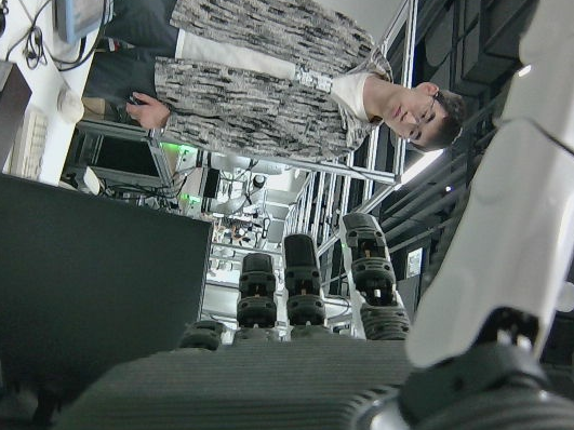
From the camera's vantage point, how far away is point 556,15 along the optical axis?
105mm

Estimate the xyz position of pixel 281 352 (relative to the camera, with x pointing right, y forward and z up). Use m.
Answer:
(-0.001, 0.119, -0.033)

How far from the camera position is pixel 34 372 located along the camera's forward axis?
57.3 centimetres

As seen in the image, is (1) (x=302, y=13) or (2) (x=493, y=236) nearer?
(2) (x=493, y=236)

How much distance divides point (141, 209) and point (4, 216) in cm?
14.9

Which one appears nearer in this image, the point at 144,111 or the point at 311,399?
the point at 311,399

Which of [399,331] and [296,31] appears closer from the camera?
[399,331]

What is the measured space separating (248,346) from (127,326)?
1.446 ft

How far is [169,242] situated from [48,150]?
716mm

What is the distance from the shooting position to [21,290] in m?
0.532

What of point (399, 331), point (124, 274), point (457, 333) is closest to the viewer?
point (457, 333)

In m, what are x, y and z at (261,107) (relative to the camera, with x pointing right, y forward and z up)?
(-0.078, 1.499, 0.322)

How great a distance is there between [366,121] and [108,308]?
48.83 inches

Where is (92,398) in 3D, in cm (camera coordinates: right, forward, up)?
(-4.0, 10.3, -3.8)

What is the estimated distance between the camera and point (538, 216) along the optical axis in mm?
91

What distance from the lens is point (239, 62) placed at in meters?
1.471

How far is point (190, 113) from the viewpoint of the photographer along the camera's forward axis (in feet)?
4.930

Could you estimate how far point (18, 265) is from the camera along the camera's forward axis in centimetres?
52.2

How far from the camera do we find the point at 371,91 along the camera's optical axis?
1.561 meters

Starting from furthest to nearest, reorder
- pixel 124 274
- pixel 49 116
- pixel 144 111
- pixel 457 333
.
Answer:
pixel 144 111, pixel 49 116, pixel 124 274, pixel 457 333

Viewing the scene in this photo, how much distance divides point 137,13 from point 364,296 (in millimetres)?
1416

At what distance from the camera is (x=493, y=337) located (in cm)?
9.0

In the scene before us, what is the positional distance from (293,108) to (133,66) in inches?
19.03
